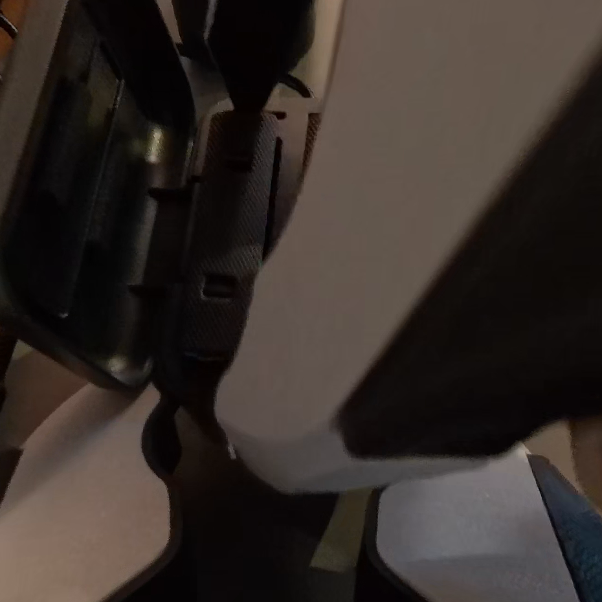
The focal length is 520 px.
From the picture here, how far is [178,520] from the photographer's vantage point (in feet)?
0.24

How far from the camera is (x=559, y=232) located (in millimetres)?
30

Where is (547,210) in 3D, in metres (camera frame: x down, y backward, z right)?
(-0.004, -0.029, 0.013)

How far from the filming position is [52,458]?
0.08 meters

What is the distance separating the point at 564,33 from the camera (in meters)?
0.03

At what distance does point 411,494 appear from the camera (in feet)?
0.26

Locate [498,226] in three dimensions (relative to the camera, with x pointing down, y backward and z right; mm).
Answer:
(-4, -31, 11)

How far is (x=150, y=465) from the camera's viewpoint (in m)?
0.08

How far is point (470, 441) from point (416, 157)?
22 mm

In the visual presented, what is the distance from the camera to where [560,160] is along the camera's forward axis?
2.8cm

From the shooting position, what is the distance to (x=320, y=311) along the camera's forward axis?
0.04 meters

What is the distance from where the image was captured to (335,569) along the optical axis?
0.12 meters

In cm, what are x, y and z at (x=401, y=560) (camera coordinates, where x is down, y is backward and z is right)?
(3.6, -6.7, 1.4)
